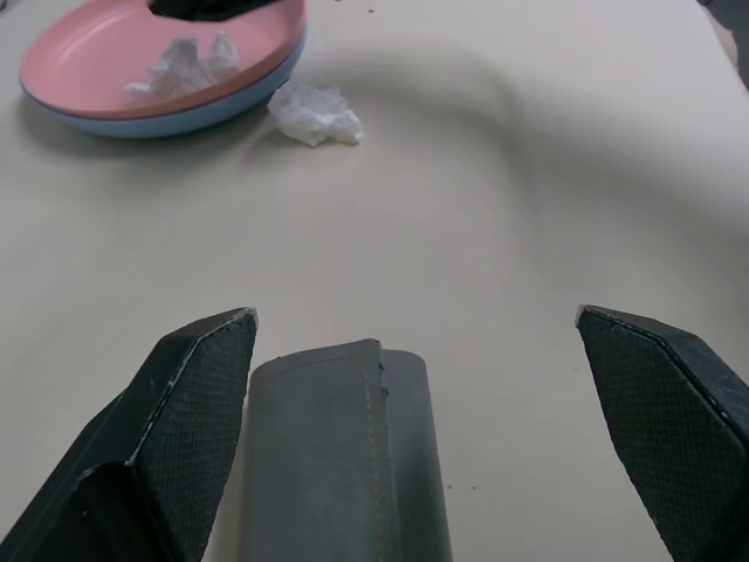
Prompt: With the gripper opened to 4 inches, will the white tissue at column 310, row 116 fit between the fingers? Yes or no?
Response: Yes.

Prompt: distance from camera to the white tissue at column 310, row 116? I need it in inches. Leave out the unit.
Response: 10.6

